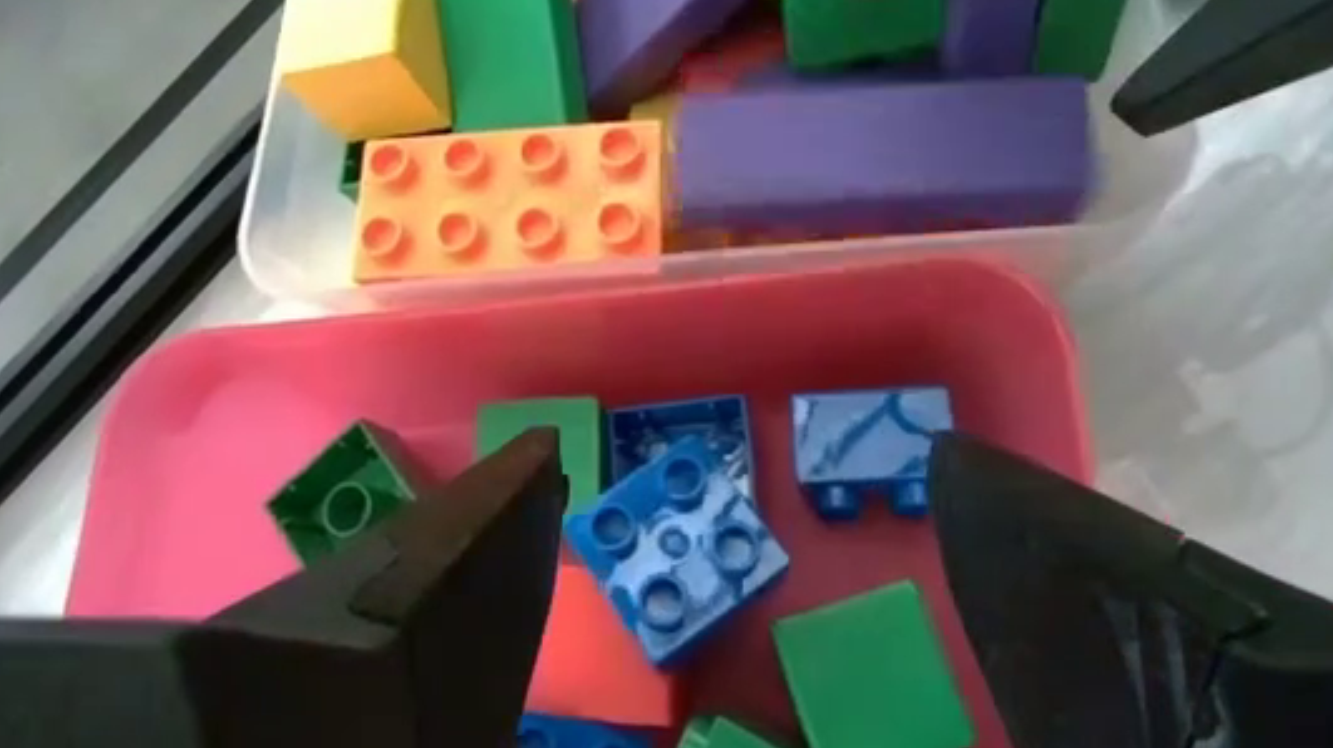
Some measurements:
### Point to the pink tray.
(169,498)

### Point to a green bar.
(508,3)

### Give a pixel on a purple bar, and its distance along the optical axis in mm.
(882,156), 151 mm

### Check the length of the orange studded bar.
64 mm

